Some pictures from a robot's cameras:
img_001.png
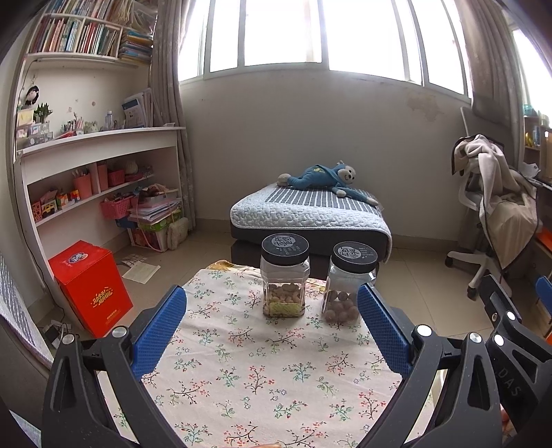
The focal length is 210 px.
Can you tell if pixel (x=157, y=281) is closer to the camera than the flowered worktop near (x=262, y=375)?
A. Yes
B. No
B. No

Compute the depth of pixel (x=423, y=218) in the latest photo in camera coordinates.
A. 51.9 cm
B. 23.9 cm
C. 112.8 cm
C. 112.8 cm

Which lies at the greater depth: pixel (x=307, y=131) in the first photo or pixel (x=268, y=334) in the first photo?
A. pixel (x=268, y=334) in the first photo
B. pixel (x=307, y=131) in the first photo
B. pixel (x=307, y=131) in the first photo

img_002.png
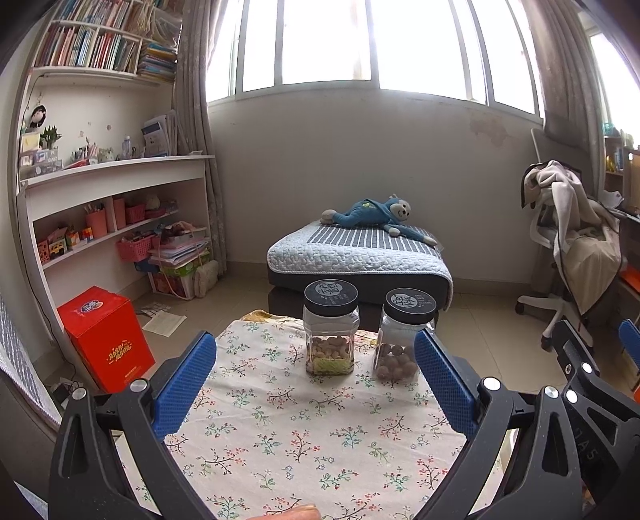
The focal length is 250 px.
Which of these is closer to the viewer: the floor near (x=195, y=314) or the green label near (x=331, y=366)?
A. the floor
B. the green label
B. the green label

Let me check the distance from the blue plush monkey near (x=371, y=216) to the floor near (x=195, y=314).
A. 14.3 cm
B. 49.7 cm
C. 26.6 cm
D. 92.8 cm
D. 92.8 cm

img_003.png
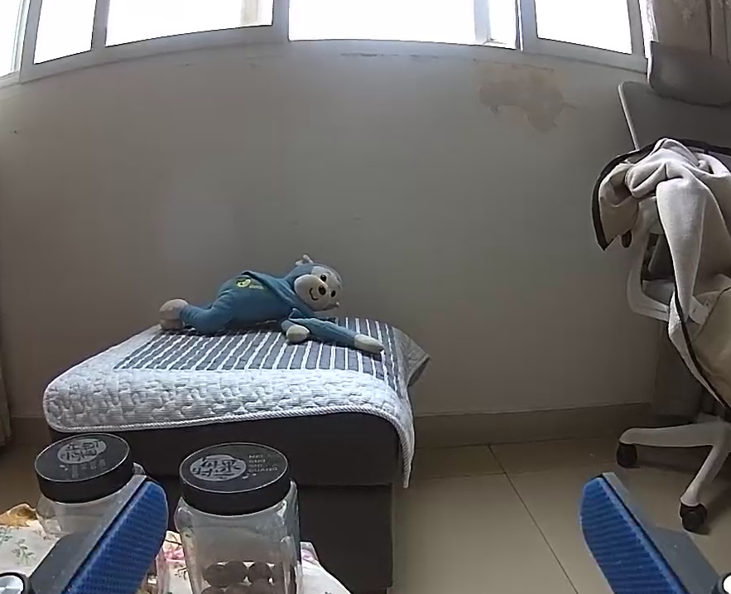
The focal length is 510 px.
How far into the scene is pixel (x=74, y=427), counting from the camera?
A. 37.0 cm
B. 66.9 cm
B. 66.9 cm

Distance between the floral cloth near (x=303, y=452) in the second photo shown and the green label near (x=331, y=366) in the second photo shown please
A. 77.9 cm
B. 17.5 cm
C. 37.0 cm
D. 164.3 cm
B. 17.5 cm

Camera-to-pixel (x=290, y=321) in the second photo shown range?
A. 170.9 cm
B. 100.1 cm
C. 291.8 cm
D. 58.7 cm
D. 58.7 cm

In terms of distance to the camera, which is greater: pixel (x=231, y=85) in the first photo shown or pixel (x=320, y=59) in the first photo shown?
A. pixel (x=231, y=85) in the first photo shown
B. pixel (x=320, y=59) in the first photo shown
A. pixel (x=231, y=85) in the first photo shown

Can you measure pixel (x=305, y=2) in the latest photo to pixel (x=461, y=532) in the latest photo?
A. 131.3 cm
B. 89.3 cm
A. 131.3 cm

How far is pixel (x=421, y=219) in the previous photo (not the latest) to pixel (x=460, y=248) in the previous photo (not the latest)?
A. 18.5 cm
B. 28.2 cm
B. 28.2 cm

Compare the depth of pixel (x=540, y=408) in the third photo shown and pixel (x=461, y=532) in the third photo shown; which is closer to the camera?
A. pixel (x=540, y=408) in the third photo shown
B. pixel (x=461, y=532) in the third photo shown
B. pixel (x=461, y=532) in the third photo shown

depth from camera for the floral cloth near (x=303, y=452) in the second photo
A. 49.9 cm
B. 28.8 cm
B. 28.8 cm

